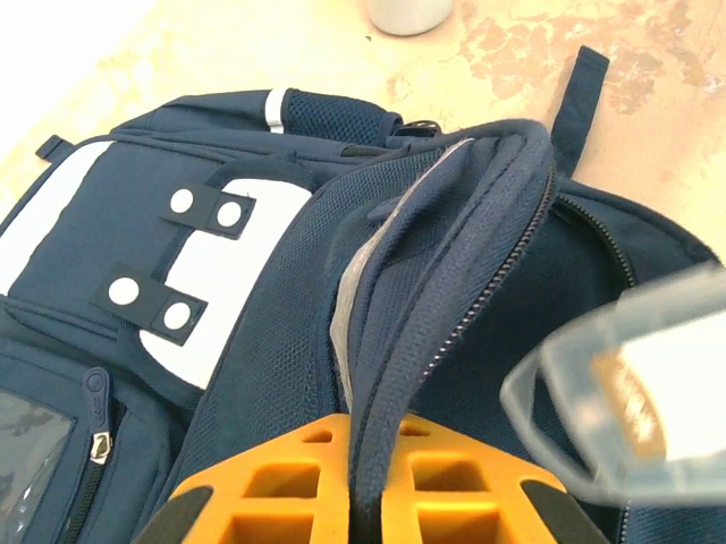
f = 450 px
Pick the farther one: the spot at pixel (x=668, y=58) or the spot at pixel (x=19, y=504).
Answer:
The spot at pixel (x=668, y=58)
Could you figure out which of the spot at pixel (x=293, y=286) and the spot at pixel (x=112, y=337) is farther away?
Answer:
The spot at pixel (x=112, y=337)
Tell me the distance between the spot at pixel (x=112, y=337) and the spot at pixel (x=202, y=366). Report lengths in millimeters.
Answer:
52 millimetres
